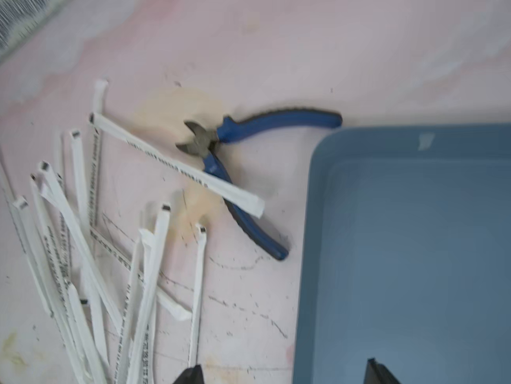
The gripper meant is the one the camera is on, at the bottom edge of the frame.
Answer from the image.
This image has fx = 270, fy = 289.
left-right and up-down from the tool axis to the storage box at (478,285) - Right 14.4cm, down 3.1cm.
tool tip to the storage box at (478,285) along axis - 9.5cm.
